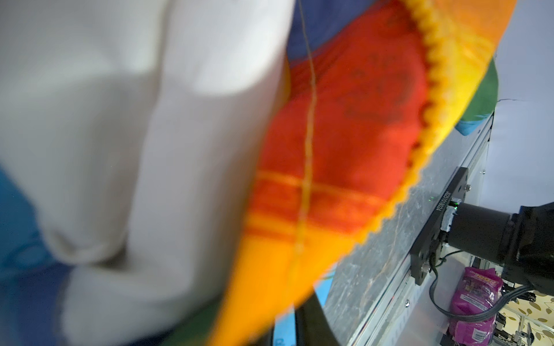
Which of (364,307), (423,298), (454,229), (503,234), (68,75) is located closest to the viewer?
(68,75)

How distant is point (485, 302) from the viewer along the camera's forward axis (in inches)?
19.00

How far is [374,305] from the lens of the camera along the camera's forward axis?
0.639 ft

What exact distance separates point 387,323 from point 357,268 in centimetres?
13.2

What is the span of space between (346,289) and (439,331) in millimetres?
539

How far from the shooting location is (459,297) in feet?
1.666

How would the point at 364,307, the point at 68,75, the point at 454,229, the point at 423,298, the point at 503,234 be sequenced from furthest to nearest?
the point at 423,298 > the point at 454,229 > the point at 503,234 > the point at 364,307 > the point at 68,75

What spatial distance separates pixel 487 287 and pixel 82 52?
0.812 m

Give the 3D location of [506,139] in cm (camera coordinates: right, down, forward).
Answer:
(50.9, -6.4, 43.6)

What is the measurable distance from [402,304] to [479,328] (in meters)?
0.448

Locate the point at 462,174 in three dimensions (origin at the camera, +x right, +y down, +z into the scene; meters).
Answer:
(0.292, 0.007, 0.312)

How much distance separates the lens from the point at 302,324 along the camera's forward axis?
0.208 ft

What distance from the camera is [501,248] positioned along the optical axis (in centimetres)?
23.2

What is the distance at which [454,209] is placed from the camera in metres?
0.270

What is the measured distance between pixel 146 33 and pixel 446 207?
0.359 m

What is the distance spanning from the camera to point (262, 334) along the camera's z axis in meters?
0.066

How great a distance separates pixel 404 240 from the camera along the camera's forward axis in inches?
8.46

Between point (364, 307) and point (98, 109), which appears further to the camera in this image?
point (364, 307)

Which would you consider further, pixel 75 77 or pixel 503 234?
pixel 503 234

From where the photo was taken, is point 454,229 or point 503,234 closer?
point 503,234

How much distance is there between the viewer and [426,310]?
0.346 metres

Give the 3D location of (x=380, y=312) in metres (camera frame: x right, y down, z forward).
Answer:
(0.107, 0.143, 0.208)

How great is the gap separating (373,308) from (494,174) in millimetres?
534
